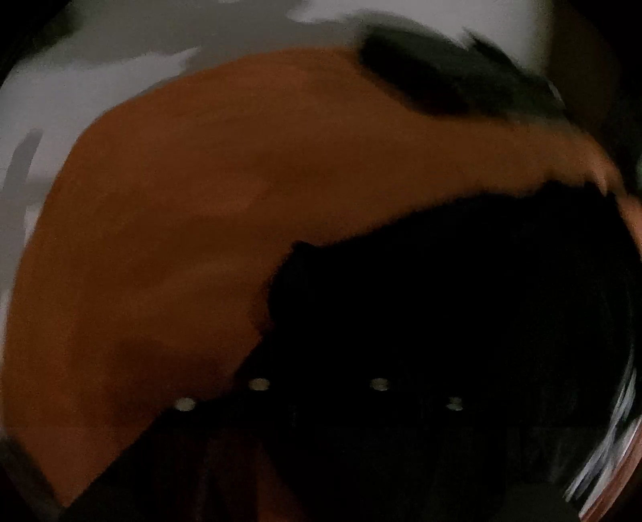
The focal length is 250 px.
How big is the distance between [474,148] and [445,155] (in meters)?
0.056

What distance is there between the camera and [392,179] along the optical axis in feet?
0.616

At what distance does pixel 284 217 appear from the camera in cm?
16.9

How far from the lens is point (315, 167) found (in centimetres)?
18.9

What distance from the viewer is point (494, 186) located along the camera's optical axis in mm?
194

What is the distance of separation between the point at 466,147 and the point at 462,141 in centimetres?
1.1

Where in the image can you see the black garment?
[462, 301]

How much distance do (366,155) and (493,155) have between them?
0.166 meters

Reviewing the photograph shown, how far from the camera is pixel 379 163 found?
0.194 metres

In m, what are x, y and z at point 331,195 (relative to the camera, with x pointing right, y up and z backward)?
(0.009, 0.056, -0.178)

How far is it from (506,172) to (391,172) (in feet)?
0.508

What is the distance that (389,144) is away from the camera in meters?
0.206

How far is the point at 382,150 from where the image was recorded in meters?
0.201

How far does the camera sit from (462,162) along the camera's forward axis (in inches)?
8.00

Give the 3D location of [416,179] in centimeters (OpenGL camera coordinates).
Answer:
(8.2, 7.8, -18.9)
